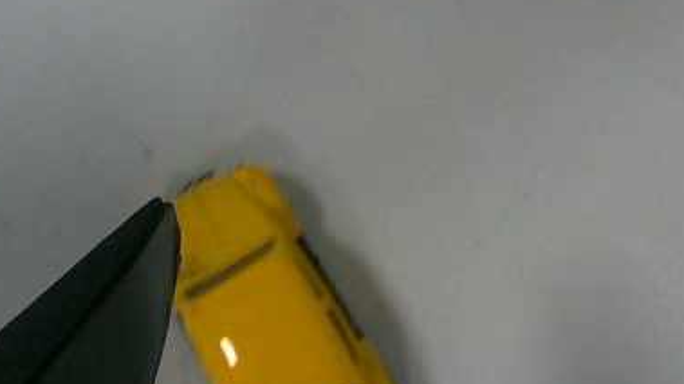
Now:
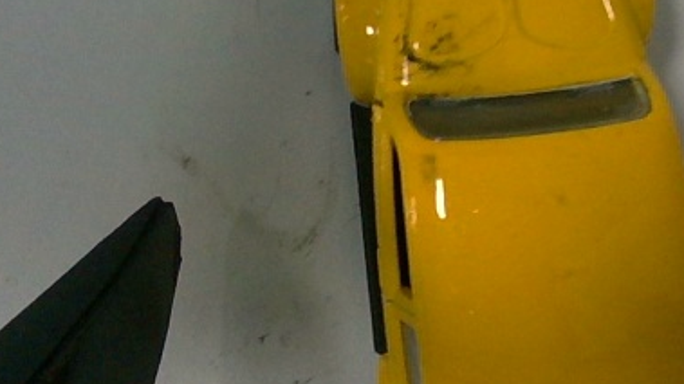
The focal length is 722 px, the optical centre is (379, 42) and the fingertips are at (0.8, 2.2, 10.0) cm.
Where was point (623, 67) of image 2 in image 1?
[269, 235]
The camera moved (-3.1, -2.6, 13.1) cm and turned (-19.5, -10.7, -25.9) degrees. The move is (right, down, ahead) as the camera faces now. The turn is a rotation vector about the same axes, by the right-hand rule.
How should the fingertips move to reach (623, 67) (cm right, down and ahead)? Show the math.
Match in image 1: (269, 235)
Lens distortion: small
Corrected for the turn = (269, 235) rotated by (19.5, 10.7, 25.9) degrees = (386, -44)
Disparity in x = 386 - 623 = -237 px
Pixels from centre = 386 - 379 = 7 px
Depth = (focal length * move right - pixels from centre * move ahead) / disparity = (722 * (-3.1) - 7 * 13.1) / (-237) = (-2238.2 - 91.7) / (-237) = -2329.9 / (-237) = 9.8 cm
Right of the camera = (x - centre x) * depth / focal length = (623 - 379) * 9.8 / 722 = 3.3 cm
Down from the camera = (y - centre y) * depth / focal length = (67 - 42) * 9.8 / 722 = 0.3 cm
Offset = (right, down, depth) - fingertips = (3.3, 0.3, 9.8) - (0.8, 2.2, 10.0) = (2.5, -1.9, -0.2) cm
Between the fingers? no
